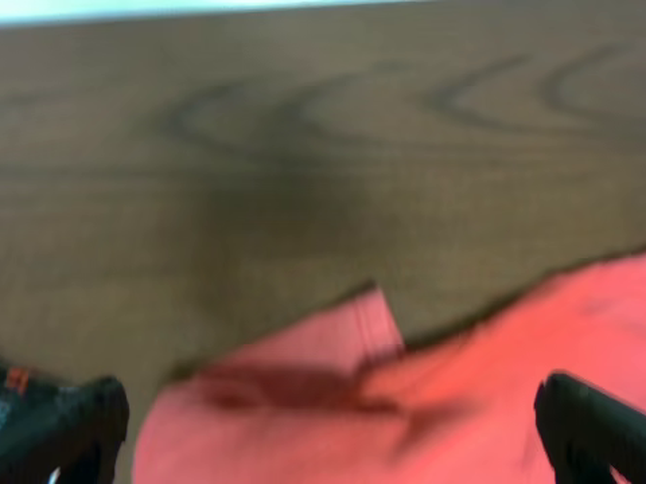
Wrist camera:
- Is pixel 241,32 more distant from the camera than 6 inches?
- Yes.
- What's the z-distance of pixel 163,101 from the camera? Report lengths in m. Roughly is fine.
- Roughly 0.31 metres.
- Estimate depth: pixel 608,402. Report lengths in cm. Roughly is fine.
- Roughly 8 centimetres.
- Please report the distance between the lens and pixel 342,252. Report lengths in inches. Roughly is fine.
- Roughly 11 inches.
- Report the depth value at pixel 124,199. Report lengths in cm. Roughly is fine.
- Roughly 29 centimetres.
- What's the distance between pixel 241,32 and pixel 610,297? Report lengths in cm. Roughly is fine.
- Roughly 33 centimetres.
